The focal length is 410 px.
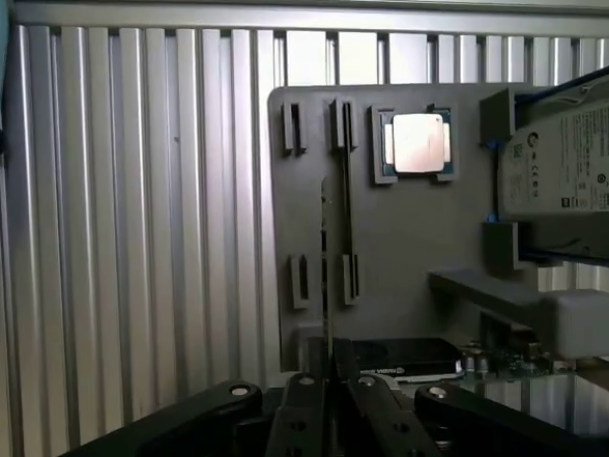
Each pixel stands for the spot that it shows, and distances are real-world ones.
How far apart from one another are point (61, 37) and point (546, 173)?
0.344 metres

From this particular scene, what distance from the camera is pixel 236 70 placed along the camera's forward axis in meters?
0.301

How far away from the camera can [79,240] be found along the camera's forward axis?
0.288m

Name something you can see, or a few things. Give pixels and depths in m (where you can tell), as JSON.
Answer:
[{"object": "square processor chip", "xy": [417, 145], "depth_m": 0.295}, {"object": "holder plate", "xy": [409, 238], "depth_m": 0.310}, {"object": "silver hard drive", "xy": [575, 171], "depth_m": 0.239}, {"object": "ram", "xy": [326, 260]}]

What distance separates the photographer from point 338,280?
0.301 meters

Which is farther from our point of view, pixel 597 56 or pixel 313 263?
pixel 597 56

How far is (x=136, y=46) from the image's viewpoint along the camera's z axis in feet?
0.956

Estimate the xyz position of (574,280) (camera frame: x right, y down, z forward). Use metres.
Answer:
(0.223, 0.043, 0.339)

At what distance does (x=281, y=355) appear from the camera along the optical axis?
30.9 centimetres

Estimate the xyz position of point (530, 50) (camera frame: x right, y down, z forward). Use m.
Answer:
(0.183, -0.144, 0.333)

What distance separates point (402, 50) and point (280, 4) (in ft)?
0.326

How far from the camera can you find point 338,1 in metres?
0.309

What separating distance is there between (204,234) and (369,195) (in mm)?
125

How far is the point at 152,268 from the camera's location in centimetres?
29.6

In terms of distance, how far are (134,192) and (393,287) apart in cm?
20.4

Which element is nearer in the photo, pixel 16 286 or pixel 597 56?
pixel 16 286

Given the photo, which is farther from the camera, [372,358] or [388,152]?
[388,152]

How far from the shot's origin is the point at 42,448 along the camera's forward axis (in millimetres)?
289
